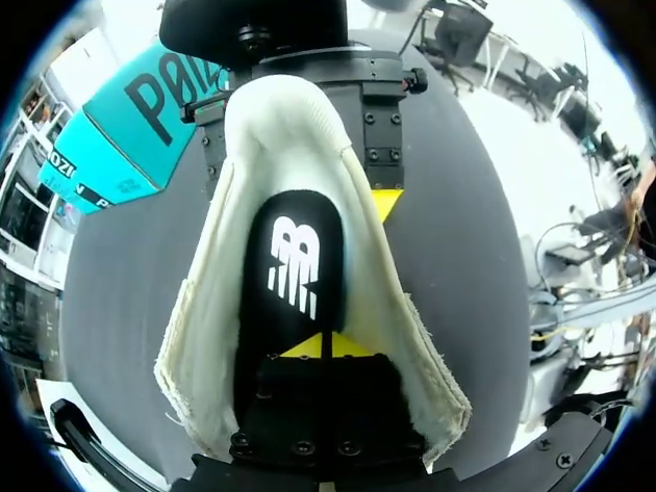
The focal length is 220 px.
Prompt: Give me the range from the camera to the spot at x=386, y=278. (Unit: cm)
Response: 8.3 cm

Prompt: Give me the range from the camera to the spot at x=460, y=265. (Unit: cm)
Response: 15.2 cm

Prompt: Give me the range from the camera to the spot at x=205, y=239. (Unit: cm)
Response: 8.7 cm

Prompt: Give me the range from the camera to the spot at x=205, y=268. (Unit: cm)
Response: 8.6 cm

Prompt: Give me the range from the camera to the spot at x=305, y=326. (Unit: cm)
Response: 11.7 cm

Prompt: Give me the range from the camera to the spot at x=405, y=95. (Unit: cm)
Response: 8.4 cm

Prompt: So how far is the spot at x=305, y=326 from the spot at x=205, y=239? (Unit: cm)
Response: 7.0 cm

Prompt: Could you tell me how far apart the spot at x=386, y=278 and the spot at x=205, y=268 really are? (Unit: cm)
Response: 7.7 cm

